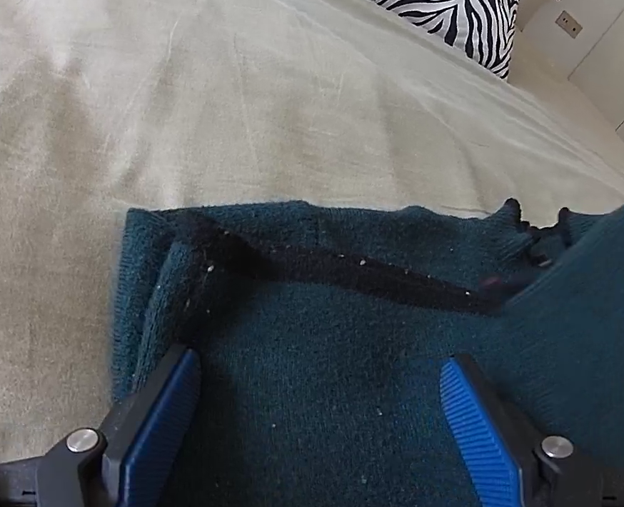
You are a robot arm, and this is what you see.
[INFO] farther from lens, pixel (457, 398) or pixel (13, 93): Pixel (13, 93)
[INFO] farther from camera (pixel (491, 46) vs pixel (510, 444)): Pixel (491, 46)
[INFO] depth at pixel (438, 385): 142 millimeters
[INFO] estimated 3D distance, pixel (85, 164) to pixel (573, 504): 169 millimeters
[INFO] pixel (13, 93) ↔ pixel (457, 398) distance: 192 millimeters
